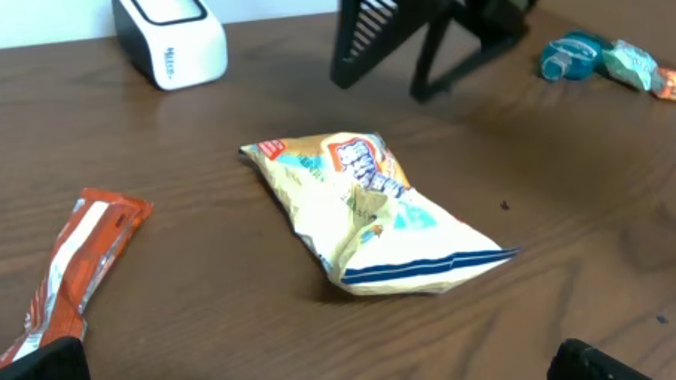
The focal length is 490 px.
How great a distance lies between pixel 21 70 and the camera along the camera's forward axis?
49.1 cm

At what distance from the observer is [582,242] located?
1.426 feet

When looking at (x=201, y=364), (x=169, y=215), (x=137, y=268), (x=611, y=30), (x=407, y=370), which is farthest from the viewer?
(x=611, y=30)

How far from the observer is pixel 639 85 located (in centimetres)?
72.9

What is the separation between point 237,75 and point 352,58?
31.8 cm

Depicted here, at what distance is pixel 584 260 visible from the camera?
415mm

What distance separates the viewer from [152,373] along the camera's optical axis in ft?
0.89

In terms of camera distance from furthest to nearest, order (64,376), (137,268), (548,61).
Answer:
(548,61), (137,268), (64,376)

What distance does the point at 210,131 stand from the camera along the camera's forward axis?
0.46 m

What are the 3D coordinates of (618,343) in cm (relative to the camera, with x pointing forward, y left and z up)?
(35.0, -19.9, -10.9)

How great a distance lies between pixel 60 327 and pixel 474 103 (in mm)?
507

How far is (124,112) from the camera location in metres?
0.46

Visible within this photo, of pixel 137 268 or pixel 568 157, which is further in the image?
pixel 568 157

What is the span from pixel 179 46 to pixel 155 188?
0.17 metres

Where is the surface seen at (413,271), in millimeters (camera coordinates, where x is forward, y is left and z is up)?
(308, -47, -52)

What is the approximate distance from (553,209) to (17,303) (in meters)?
0.44

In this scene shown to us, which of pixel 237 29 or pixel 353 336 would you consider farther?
pixel 237 29

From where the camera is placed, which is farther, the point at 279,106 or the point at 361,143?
the point at 279,106

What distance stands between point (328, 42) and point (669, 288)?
49.2 centimetres

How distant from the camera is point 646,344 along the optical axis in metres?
0.35

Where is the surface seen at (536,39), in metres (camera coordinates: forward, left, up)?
(0.847, -0.340, 0.259)

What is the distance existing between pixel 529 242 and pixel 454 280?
0.13 meters

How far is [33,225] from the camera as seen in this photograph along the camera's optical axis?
1.098 ft
